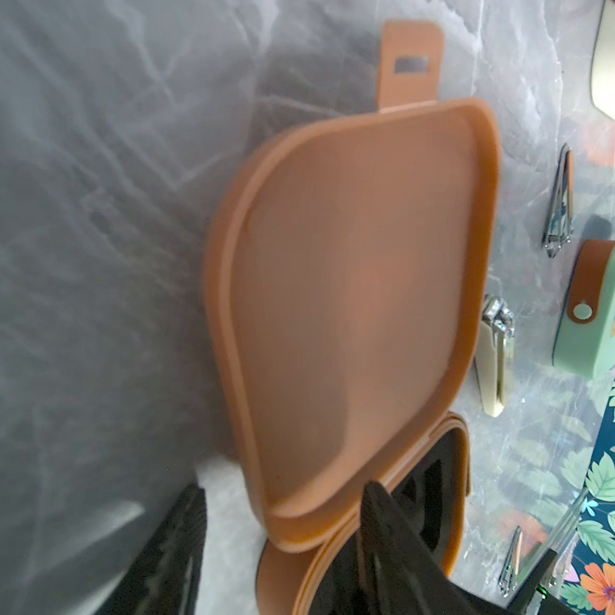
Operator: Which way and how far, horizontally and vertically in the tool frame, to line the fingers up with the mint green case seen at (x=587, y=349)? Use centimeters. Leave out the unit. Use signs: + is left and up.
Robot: [-23.9, -7.3]
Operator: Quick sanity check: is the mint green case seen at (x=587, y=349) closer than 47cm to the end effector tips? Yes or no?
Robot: yes
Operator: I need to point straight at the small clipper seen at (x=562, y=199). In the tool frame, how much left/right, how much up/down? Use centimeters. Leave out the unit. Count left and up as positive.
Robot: [-16.9, 4.1]
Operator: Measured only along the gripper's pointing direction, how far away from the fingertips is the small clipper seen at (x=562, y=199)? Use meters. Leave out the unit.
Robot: 0.159
